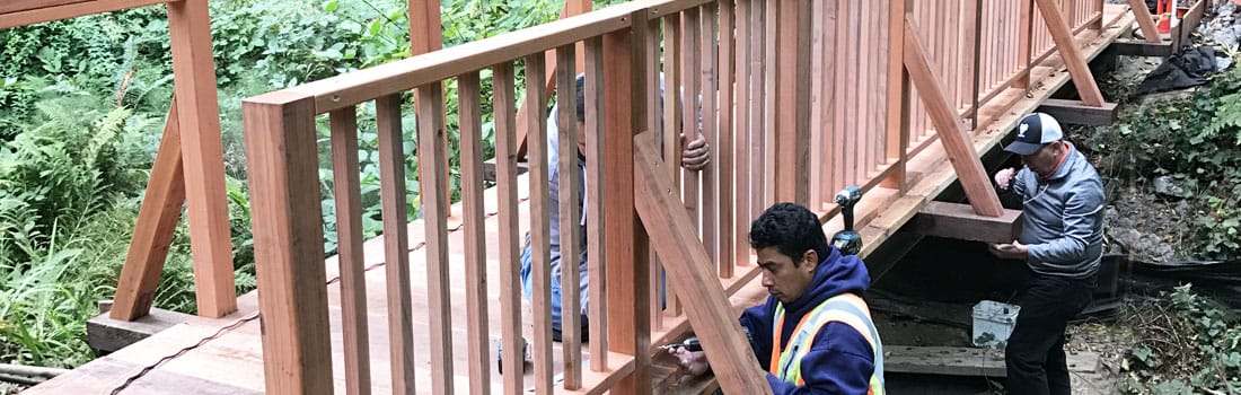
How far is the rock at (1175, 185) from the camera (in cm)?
1139.1
